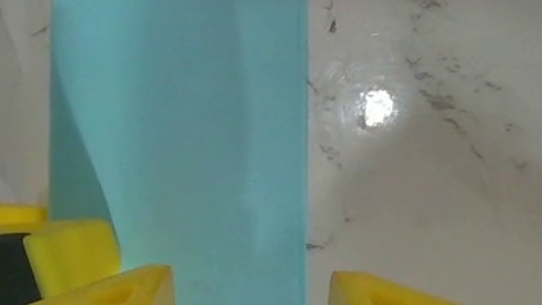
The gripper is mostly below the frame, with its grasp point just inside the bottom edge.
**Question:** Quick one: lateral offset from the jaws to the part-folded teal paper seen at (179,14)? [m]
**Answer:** 0.021 m left

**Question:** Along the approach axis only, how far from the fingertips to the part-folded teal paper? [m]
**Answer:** 0.087 m

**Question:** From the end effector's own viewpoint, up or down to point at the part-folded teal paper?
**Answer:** up

